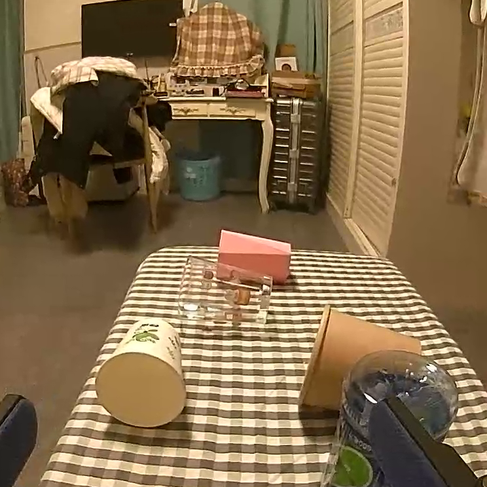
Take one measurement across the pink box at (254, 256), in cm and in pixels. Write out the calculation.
Physical size ≈ 9.8 cm
Endpoints: (218, 248), (289, 264)
Apparent size = √((289 − 218)² + (264 − 248)²) = 73 px
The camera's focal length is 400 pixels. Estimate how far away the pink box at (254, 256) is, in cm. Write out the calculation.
Depth = focal length × physical size ÷ apparent size = 400 × 9.8 ÷ 73 = 53.7 cm
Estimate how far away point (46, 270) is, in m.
1.779
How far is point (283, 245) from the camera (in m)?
0.538
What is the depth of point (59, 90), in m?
1.565
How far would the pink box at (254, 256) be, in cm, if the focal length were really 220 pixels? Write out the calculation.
Depth = focal length × physical size ÷ apparent size = 220 × 9.8 ÷ 73 = 29.5 cm
